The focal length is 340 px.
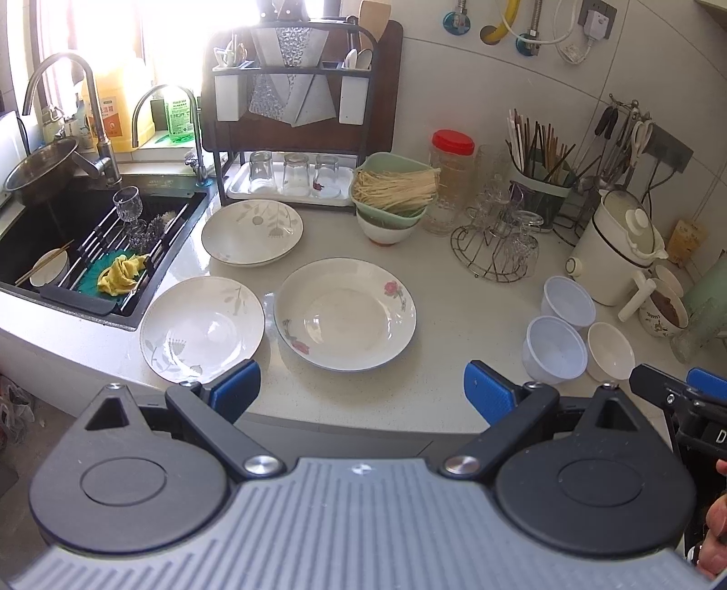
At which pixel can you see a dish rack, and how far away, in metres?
[291, 136], 0.648 metres

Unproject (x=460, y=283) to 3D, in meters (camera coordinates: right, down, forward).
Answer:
(0.174, -0.002, 0.598)

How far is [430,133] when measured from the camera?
27.93 inches

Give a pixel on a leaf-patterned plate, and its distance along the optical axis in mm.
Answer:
(202, 329), 466 mm

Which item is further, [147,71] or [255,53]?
[147,71]

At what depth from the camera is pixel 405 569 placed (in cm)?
3.4

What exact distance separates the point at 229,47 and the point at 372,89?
0.267 m

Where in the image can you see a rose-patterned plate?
(345, 315)

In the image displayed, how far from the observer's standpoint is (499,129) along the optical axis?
68.4cm

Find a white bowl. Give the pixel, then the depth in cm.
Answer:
(610, 349), 51.0 cm

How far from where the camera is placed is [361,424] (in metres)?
0.407

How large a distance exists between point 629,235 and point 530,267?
23.2 cm

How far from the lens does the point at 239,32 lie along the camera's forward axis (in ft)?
1.410

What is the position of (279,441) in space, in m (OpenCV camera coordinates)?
(-0.119, 0.223, 0.439)

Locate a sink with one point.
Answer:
[41,236]

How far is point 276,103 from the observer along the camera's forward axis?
0.537 meters

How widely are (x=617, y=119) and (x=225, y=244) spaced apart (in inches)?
35.23

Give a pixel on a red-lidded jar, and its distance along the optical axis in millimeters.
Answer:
(452, 181), 589 millimeters

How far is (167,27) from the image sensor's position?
584mm

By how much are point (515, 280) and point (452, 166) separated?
257 mm

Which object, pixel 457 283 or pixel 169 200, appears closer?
pixel 457 283

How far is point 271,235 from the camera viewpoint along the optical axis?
2.032ft
